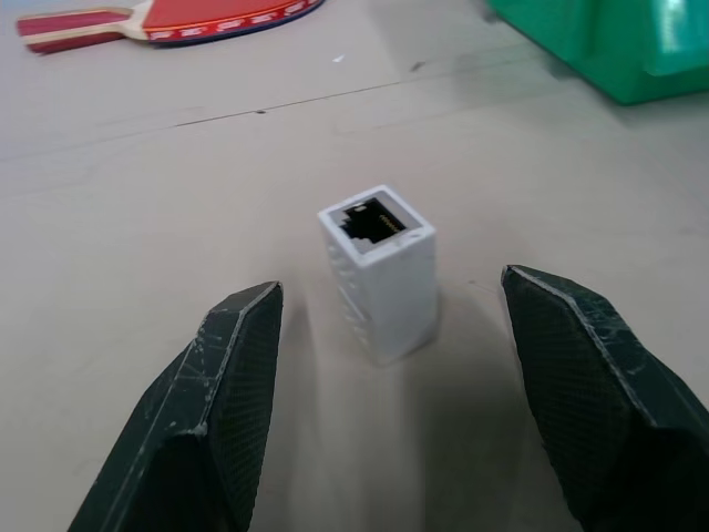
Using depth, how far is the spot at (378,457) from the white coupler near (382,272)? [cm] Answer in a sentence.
Measured point to point, the spot at (378,457) and the white coupler near (382,272) are 3.8 centimeters apart.
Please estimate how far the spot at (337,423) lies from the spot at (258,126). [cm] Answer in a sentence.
A string stretched from the spot at (337,423) to the spot at (258,126) would measure 15.1 centimeters.
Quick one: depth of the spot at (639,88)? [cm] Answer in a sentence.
The distance from the camera to the spot at (639,88) is 15.6 centimeters.
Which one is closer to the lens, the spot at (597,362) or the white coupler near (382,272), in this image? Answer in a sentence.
Out of the spot at (597,362) and the white coupler near (382,272), closest to the camera is the spot at (597,362).
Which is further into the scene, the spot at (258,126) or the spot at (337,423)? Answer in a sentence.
For the spot at (258,126) versus the spot at (337,423), the deeper object is the spot at (258,126).
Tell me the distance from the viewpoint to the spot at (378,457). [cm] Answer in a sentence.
Relative to the camera, the spot at (378,457) sits at a depth of 8.9 centimeters.
